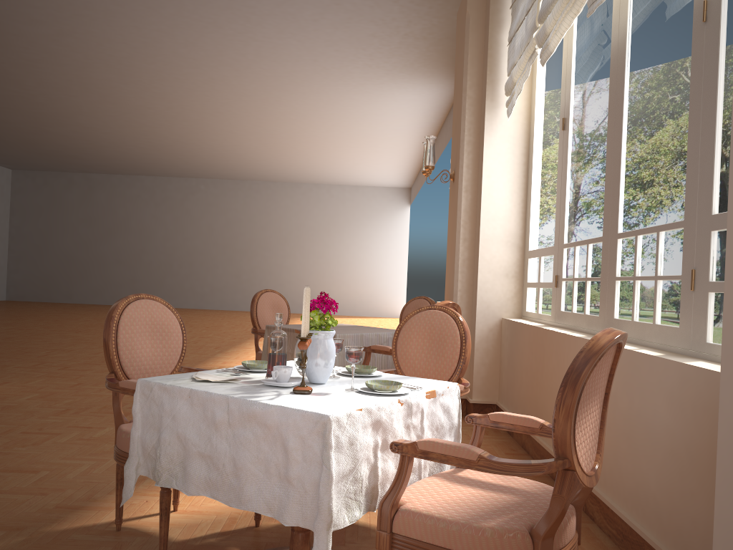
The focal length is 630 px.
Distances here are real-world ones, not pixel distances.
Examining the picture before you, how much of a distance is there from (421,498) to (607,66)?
261 centimetres

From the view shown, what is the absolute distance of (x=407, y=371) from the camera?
9.60 ft

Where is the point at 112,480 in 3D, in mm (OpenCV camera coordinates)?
(-1236, 965, 3092)

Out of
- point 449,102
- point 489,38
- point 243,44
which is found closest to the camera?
point 489,38

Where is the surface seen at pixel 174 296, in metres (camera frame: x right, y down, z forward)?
(-5.89, 0.41, 19.44)

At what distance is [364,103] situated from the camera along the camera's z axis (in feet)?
34.6

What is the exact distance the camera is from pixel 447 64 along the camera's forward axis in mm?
8533

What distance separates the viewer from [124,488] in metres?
2.02

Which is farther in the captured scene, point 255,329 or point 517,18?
point 255,329

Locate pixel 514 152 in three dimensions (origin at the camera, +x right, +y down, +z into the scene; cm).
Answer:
(114, -100, 488)

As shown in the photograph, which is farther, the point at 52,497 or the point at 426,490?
the point at 52,497

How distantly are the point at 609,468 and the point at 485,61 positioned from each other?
3386mm

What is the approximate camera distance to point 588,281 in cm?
347

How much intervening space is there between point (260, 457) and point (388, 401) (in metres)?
0.39

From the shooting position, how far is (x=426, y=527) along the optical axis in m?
1.62

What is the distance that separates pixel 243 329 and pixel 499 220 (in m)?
8.60

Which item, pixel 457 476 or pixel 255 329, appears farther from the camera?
pixel 255 329

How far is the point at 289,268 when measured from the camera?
19.4 meters

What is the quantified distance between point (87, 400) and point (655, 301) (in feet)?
13.8

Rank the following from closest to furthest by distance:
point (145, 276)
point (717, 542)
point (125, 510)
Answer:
point (717, 542) → point (125, 510) → point (145, 276)

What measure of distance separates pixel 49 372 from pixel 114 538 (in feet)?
14.5

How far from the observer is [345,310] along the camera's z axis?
766 inches

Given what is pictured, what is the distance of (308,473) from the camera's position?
64.8 inches
